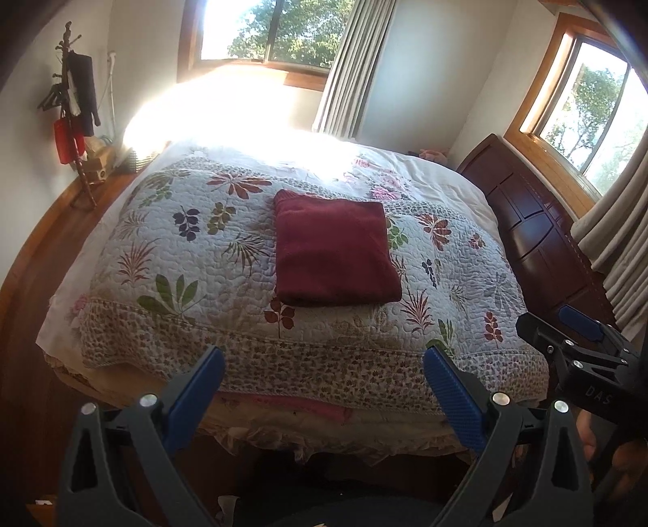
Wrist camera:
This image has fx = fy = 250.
the dark red garment camera distance ... 46.1 cm.
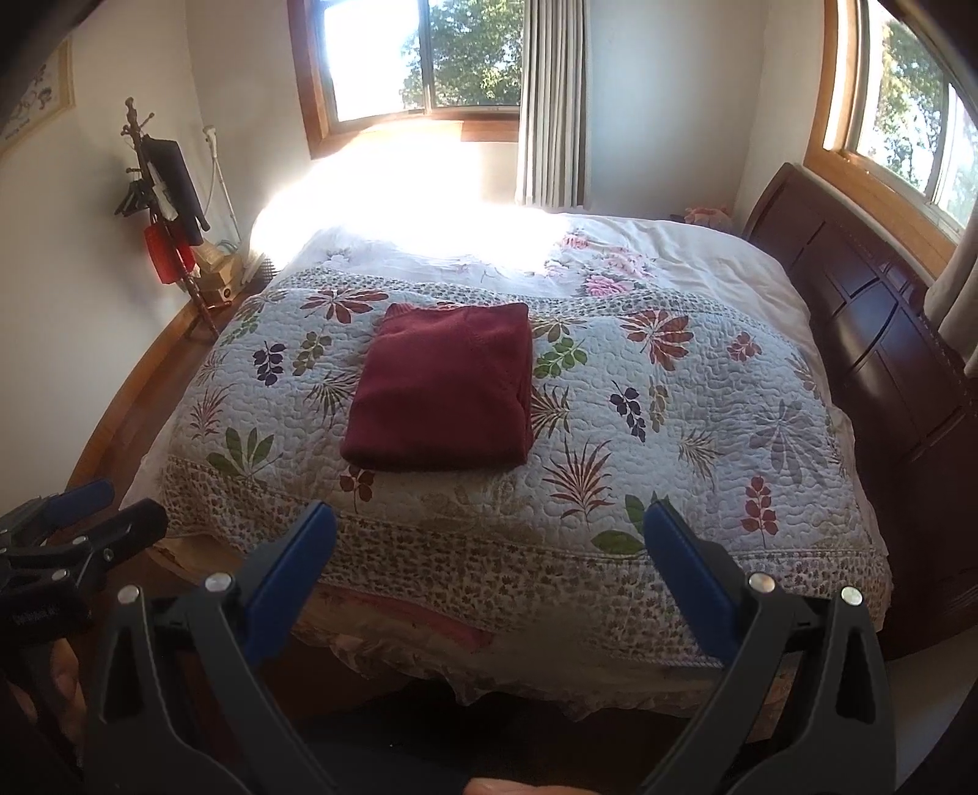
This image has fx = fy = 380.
the dark red garment camera distance ... 45.4 cm.
